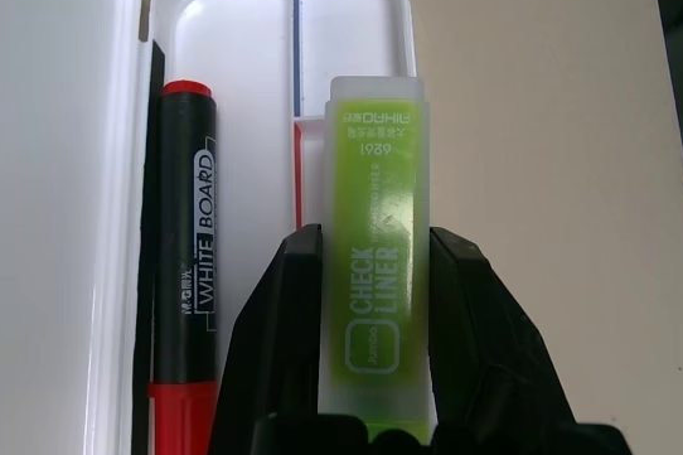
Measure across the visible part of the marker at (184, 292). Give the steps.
Physical size ≈ 1.7 cm
Opposite edges: (155, 292), (214, 292)
Size in pixels = 214 − 155 = 59 px
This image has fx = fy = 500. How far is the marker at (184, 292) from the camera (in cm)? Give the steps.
Depth = focal length × physical size / size in pixels = 500 × 1.7 / 59 = 14.4 cm
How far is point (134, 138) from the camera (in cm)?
15.8
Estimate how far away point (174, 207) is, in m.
0.149
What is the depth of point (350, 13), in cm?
17.2
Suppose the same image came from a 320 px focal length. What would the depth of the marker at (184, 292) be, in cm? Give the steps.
Depth = focal length × physical size / size in pixels = 320 × 1.7 / 59 = 9.2 cm
